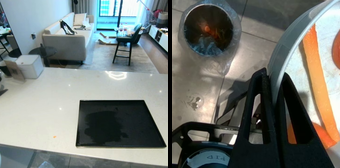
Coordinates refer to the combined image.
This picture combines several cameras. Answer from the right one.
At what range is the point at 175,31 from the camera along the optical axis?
103.1 centimetres

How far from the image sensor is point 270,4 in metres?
1.094

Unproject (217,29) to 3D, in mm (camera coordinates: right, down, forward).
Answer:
(-158, -214, 865)

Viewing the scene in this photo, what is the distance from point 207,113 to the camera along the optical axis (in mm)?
1130

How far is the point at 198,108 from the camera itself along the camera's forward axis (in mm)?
1115

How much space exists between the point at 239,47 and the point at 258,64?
0.129 metres

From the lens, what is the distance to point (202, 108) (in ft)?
3.677

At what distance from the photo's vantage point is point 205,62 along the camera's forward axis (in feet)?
3.548

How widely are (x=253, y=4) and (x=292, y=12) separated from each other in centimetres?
20.0

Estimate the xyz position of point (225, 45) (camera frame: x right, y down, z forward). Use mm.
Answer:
(-123, -152, 866)

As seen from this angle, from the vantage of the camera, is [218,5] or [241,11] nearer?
[218,5]

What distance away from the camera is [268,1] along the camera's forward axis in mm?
1090

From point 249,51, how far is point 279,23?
20.5 cm

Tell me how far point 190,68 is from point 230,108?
281mm

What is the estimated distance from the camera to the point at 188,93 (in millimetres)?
1091
